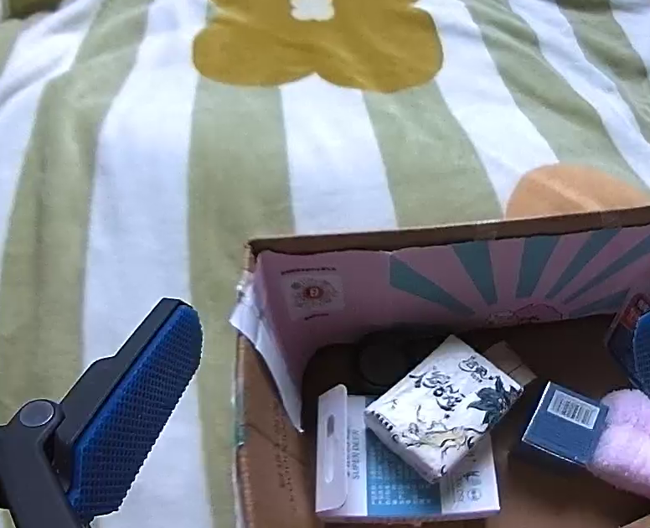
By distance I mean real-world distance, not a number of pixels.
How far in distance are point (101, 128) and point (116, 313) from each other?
0.470 ft

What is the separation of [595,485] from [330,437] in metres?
0.146

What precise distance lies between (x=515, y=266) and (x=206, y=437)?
187 millimetres

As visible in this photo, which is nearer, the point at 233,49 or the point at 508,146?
the point at 508,146

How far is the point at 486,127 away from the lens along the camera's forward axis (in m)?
0.387

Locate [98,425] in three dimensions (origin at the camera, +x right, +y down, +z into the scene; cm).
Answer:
(-4.0, 3.0, 8.2)

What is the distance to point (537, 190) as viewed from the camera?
343mm

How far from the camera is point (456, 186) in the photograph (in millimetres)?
347

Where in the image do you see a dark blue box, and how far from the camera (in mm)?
(562,422), 234 mm

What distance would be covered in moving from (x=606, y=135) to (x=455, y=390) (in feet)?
0.961

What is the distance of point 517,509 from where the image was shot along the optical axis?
9.40 inches

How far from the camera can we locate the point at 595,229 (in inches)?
8.98

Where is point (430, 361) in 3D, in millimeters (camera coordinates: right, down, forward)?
(50, 48, 245)

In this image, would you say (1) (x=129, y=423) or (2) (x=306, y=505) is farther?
(2) (x=306, y=505)

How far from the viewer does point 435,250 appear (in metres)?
0.232

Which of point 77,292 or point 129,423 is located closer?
point 129,423

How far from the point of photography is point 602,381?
0.886ft

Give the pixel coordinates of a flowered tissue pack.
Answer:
(441,406)

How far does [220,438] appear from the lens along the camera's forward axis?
0.268 meters
